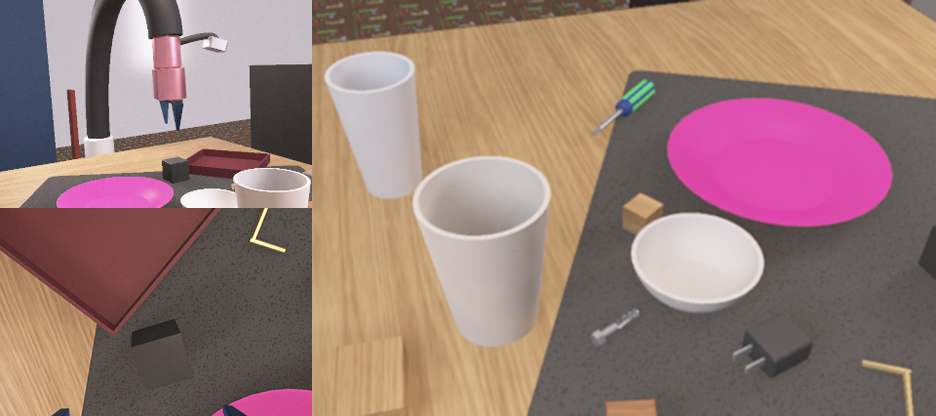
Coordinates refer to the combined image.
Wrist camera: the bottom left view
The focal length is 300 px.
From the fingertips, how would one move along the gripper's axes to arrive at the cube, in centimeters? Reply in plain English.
Reaching the cube means the fingers travel 1.3 centimeters right, 0.6 centimeters up and 6.7 centimeters forward.
